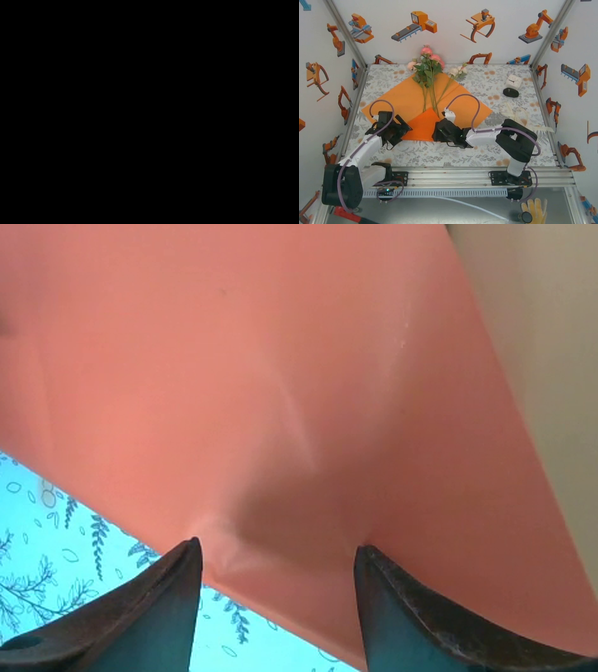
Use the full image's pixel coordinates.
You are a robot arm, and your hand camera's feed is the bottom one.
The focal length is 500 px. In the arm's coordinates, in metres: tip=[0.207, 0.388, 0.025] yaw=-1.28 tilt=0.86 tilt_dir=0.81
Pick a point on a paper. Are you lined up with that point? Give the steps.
Paper: at (258, 357)
Going straight down, the gripper lands at: (298, 547)
Error right in the picture ≈ -0.014 m
Error up in the picture ≈ 0.059 m
Picture right, in the arm's axes = (cos(yaw), sin(yaw)) = (cos(-1.28), sin(-1.28)) = (0.287, -0.958)
Picture up, in the arm's axes = (-sin(yaw), cos(yaw)) = (0.958, 0.287)
Move = error right * picture right + error up * picture up = -0.014 * (0.287, -0.958) + 0.059 * (0.958, 0.287) = (0.053, 0.030) m
Target = tip + move = (0.207, 0.388) + (0.053, 0.030) = (0.260, 0.418) m
Distance to move = sqrt(0.053^2 + 0.030^2) = 0.061 m
Lined up (within 0.02 m)? 0.061 >= 0.02, so no
